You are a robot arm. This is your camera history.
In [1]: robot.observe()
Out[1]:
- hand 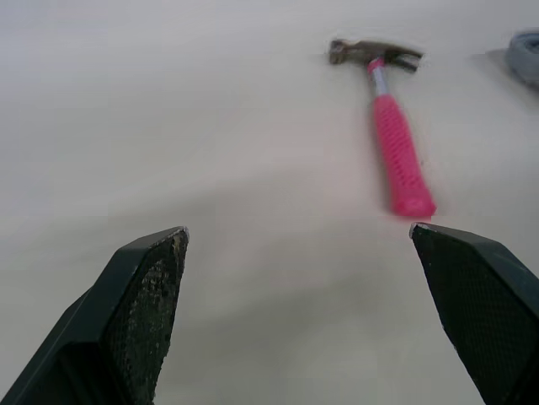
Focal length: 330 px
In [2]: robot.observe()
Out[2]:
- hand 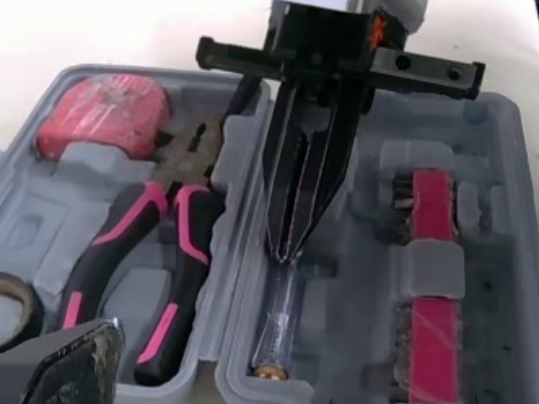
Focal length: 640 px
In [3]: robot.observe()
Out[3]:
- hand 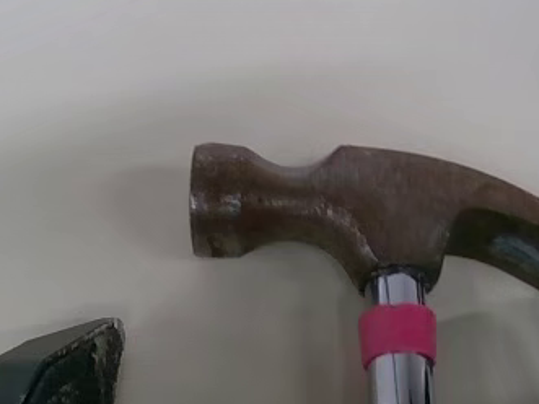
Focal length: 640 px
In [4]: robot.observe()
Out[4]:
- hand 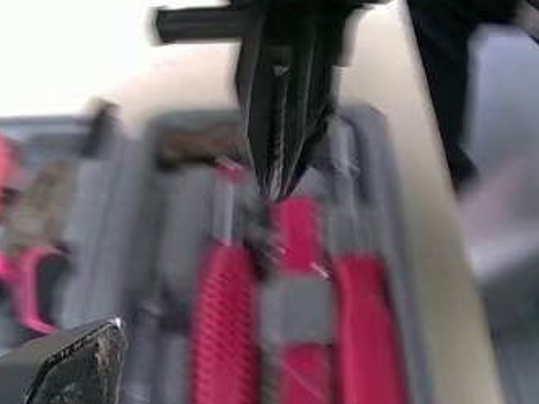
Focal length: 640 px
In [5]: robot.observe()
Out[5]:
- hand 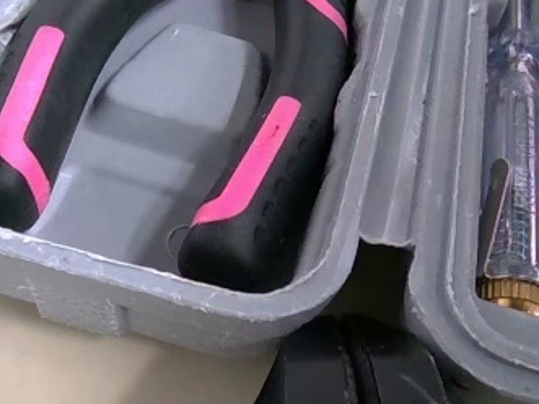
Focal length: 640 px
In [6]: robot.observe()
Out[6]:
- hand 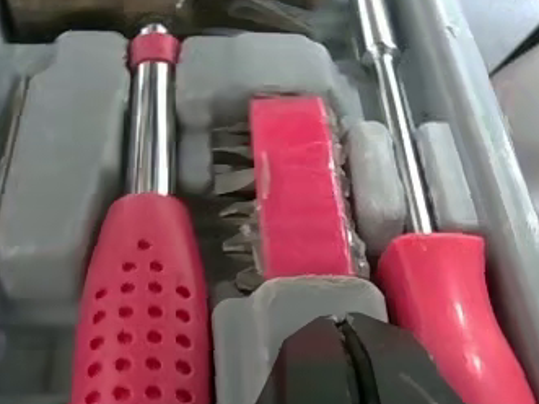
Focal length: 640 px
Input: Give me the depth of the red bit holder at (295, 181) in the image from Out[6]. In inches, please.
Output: Estimated at 4.6 inches.
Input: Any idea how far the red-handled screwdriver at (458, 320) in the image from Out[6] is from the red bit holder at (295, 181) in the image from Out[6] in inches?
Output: roughly 1.5 inches
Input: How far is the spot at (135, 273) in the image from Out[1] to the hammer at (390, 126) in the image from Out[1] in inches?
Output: Roughly 7.1 inches.
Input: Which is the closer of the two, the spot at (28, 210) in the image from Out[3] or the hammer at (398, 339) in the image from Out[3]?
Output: The nearer one is the hammer at (398, 339) in the image from Out[3].
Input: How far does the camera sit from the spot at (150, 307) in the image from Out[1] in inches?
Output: I'd estimate 2.8 inches.
